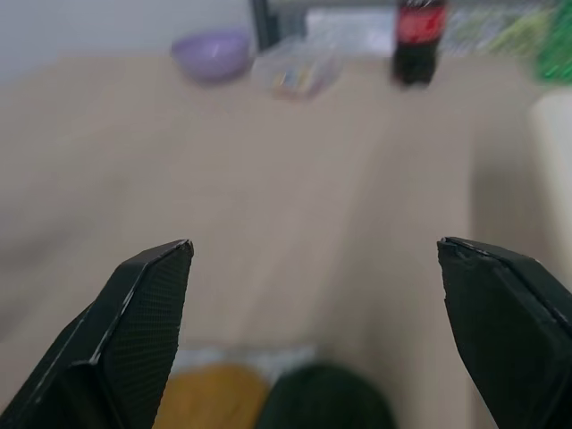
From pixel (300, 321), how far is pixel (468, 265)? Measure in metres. My estimate is 0.173 metres.
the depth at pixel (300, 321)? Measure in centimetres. Close to 24.2 centimetres.
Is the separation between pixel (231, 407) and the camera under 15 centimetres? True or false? false
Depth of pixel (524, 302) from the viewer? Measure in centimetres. That's 6.5 centimetres.
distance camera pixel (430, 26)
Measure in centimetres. Pixel (430, 26) sits about 39.4 centimetres away.
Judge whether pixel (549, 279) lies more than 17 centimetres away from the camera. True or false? false
